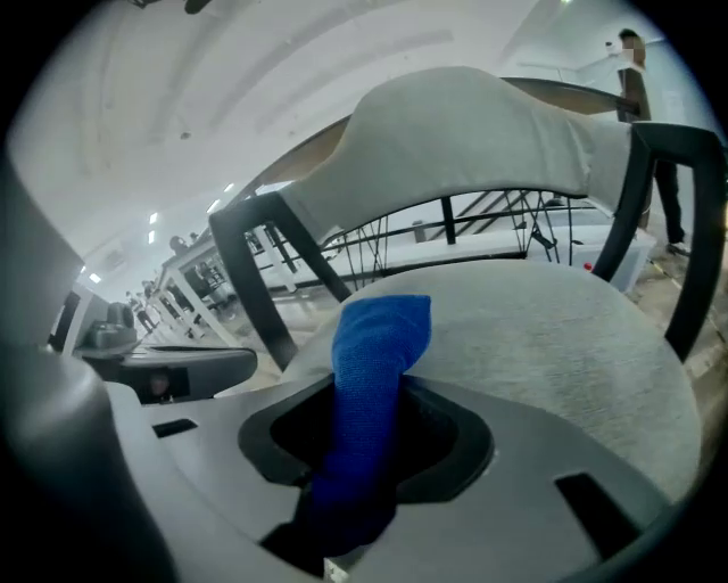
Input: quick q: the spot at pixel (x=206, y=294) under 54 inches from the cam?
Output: Nope.
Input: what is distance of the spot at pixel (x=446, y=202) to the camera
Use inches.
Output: Roughly 34.5 inches.
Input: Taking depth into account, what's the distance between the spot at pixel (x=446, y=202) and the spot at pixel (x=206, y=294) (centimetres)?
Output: Roughly 296.8 centimetres.
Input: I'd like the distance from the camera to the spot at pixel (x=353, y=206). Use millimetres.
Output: Roughly 289 millimetres.
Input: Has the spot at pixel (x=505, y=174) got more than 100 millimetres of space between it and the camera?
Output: Yep.
